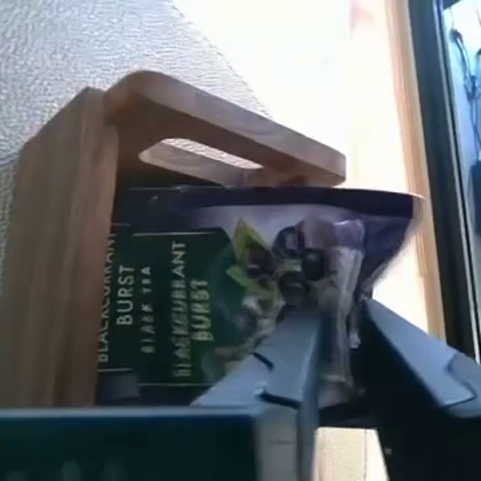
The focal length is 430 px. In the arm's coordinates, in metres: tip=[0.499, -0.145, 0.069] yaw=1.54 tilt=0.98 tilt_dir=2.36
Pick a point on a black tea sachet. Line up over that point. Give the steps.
Black tea sachet: pixel (203, 289)
Where the gripper would land: (191, 330)
Offset right in the picture ≈ -0.027 m, ignoring height (the point only appears right of the landing spot because of the viewpoint)
Offset up in the picture ≈ 0.006 m
Picture right, in the arm's axes = (cos(yaw), sin(yaw)) = (cos(1.54), sin(1.54)) = (0.031, 1.000)
Picture up, in the arm's axes = (-sin(yaw), cos(yaw)) = (-1.000, 0.031)
Move = offset right × picture right + offset up × picture up = -0.027 × (0.031, 1.000) + 0.006 × (-1.000, 0.031) = (-0.007, -0.027) m
Goal = tip + move = (0.499, -0.145) + (-0.007, -0.027) = (0.492, -0.172) m
Distance to move = √((-0.007)² + (-0.027)²) = 0.028 m
Lined up before the move (within 0.02 m)? 0.028 ≥ 0.02, so no
